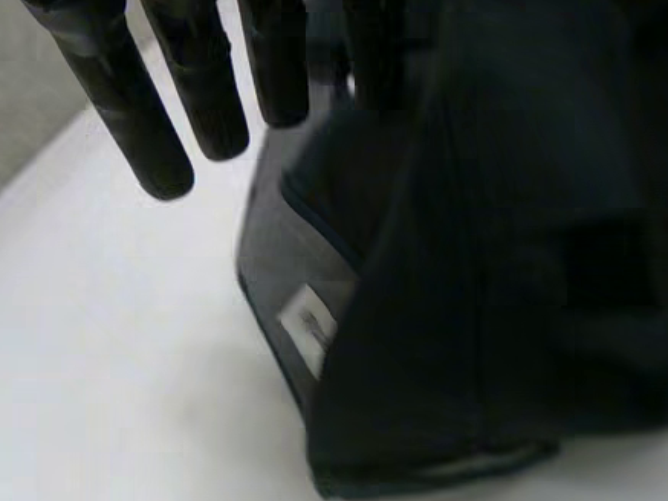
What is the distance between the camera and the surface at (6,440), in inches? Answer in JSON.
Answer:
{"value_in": 11.0}
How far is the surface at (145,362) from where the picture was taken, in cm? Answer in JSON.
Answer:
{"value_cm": 26.2}
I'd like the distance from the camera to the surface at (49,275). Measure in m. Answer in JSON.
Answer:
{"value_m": 0.397}
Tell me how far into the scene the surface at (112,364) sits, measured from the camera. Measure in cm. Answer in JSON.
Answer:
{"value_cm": 27.6}
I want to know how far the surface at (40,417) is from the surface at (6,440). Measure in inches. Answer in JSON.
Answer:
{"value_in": 0.8}
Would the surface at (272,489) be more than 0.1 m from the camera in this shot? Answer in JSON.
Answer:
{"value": true}
